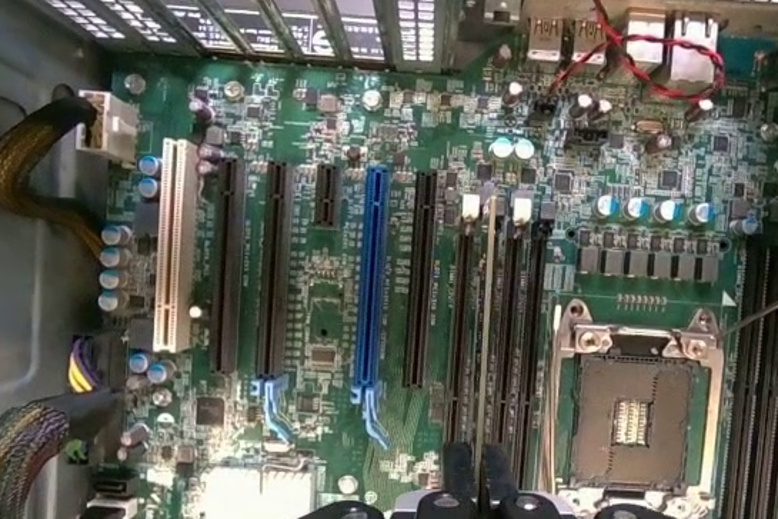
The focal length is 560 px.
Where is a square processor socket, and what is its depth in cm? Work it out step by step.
Pixel: (634, 401)
Opposite edges: (626, 485), (637, 359)
Apparent span = √((637 - 626)² + (485 - 359)²) = 126 px
Real span ≈ 5.5 cm
Depth = focal length × real span / apparent span = 560 × 5.5 / 126 = 24.4 cm
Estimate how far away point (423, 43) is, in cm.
20.5
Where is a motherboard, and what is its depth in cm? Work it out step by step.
Pixel: (370, 269)
Opposite edges: (108, 318), (744, 296)
Apparent span = √((744 - 108)² + (318 - 296)²) = 636 px
Real span ≈ 27.3 cm
Depth = focal length × real span / apparent span = 560 × 27.3 / 636 = 24.0 cm
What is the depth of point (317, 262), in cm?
23.8
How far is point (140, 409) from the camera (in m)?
0.24
